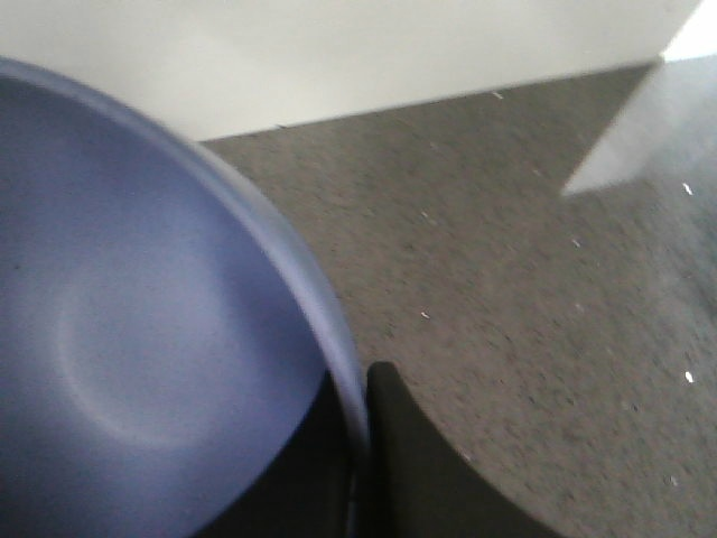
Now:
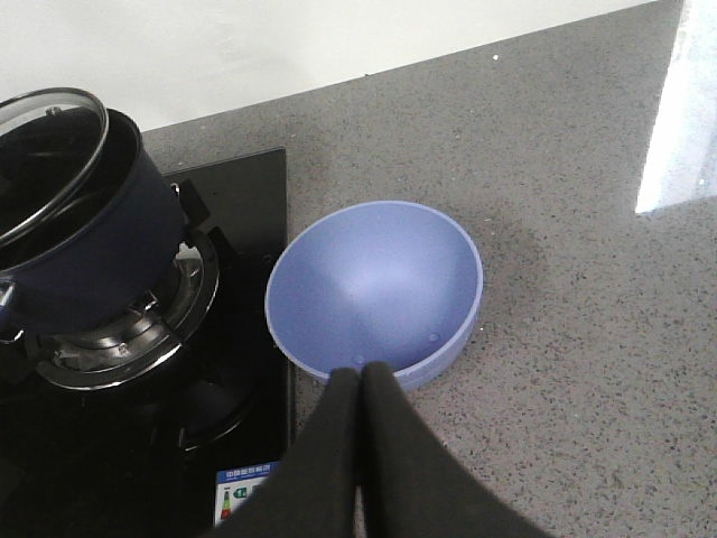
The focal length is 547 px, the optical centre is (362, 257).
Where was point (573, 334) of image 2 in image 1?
out of view
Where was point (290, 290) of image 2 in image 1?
out of view
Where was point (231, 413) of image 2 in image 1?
out of view
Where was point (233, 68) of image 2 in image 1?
hidden
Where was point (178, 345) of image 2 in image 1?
out of view
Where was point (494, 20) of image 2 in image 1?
[442, 64]
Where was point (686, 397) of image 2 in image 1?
out of view
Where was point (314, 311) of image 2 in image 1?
out of view
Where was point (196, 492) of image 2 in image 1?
out of view
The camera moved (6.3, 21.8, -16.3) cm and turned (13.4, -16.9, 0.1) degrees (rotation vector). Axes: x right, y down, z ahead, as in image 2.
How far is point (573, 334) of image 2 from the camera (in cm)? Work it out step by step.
Same point in image 1: out of view, so can't triangulate
Depth ~ 39.1 cm
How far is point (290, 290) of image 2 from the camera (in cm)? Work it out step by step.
Same point in image 1: out of view, so can't triangulate
Depth ~ 40.4 cm
